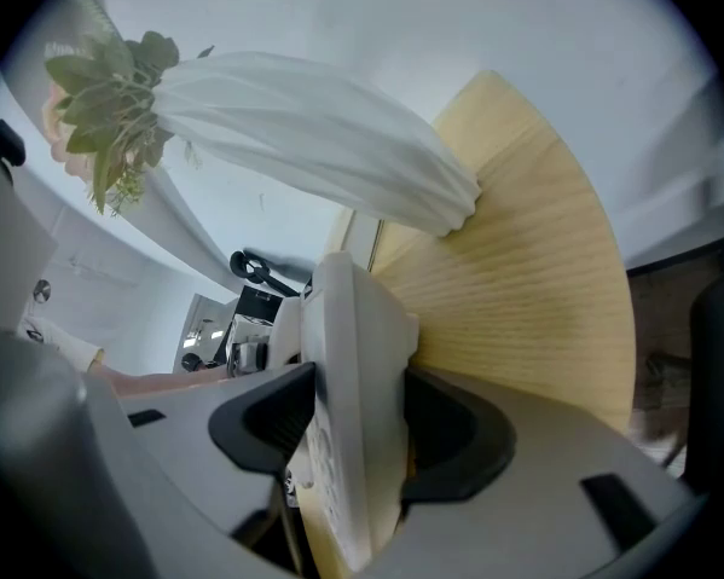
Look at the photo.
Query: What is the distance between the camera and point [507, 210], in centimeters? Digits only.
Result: 8
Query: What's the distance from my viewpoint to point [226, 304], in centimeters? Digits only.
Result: 245
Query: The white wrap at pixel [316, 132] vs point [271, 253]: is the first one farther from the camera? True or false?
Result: false
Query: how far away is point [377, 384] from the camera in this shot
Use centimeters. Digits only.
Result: 8
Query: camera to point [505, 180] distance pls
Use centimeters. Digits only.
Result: 8
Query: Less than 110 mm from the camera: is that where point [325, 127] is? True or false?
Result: true
